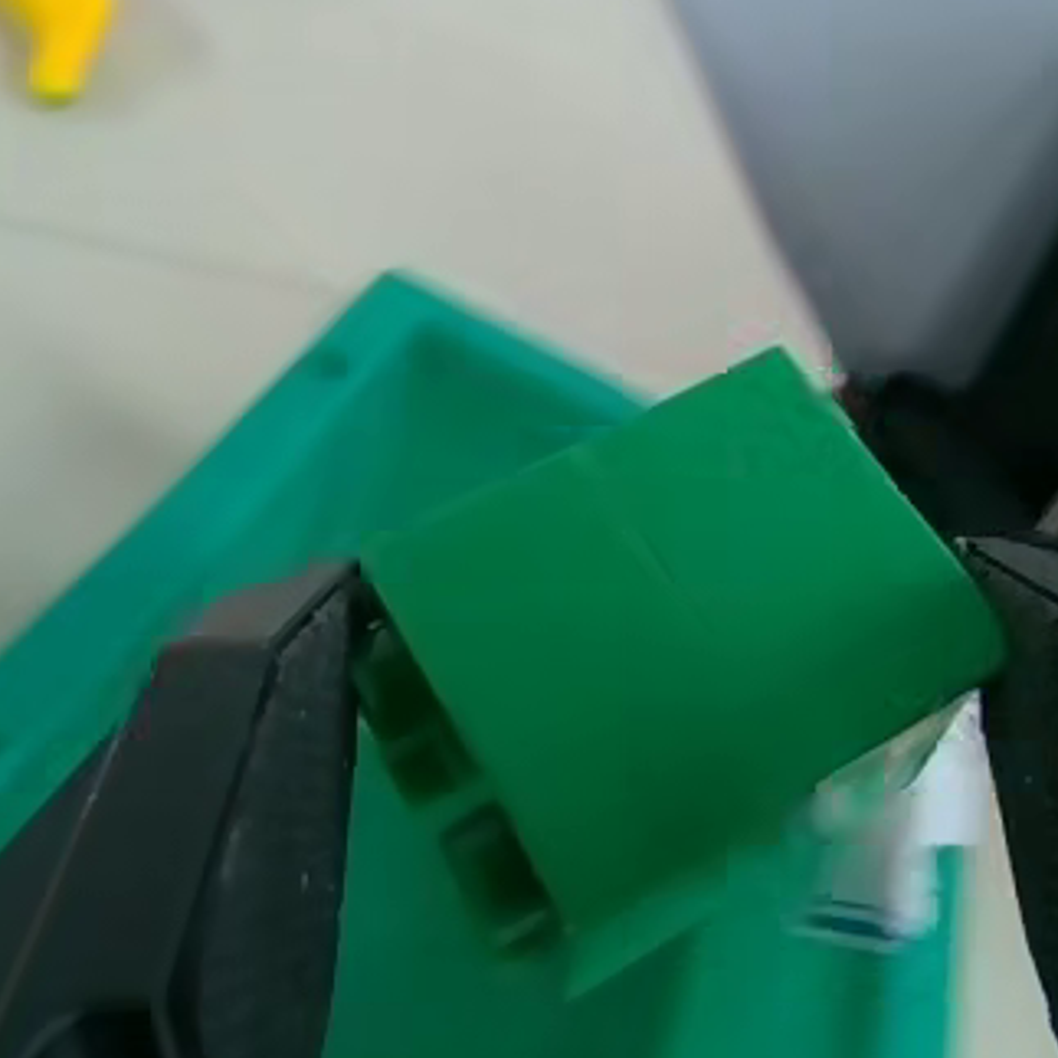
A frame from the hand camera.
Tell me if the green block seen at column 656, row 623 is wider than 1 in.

yes

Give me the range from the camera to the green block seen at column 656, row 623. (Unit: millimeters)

99 mm

